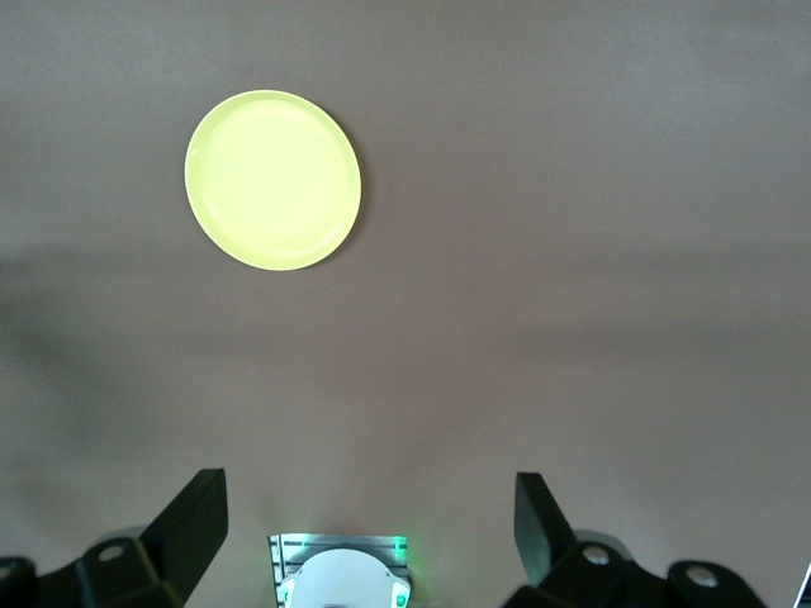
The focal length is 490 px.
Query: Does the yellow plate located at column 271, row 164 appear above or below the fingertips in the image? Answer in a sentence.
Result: The yellow plate located at column 271, row 164 appears above the fingertips in the image.
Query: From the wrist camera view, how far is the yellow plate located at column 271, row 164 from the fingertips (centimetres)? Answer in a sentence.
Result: The separation between the fingertips and the yellow plate located at column 271, row 164 measures 43.7 cm.
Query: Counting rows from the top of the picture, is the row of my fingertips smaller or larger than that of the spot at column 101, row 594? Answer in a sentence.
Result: The row number is smaller for the fingertips.
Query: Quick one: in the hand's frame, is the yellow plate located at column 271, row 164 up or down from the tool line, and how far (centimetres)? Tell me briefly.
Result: It's 16.9 cm up.
